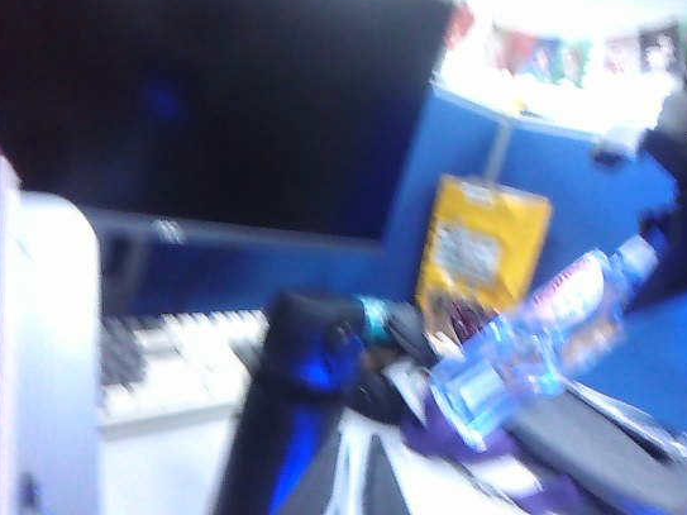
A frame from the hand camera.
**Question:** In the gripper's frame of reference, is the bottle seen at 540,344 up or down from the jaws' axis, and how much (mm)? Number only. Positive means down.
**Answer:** 187

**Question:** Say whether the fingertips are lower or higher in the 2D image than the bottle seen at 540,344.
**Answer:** lower

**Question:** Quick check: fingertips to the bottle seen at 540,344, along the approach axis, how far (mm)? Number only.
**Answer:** 233

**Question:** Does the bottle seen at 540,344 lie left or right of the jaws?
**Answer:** right

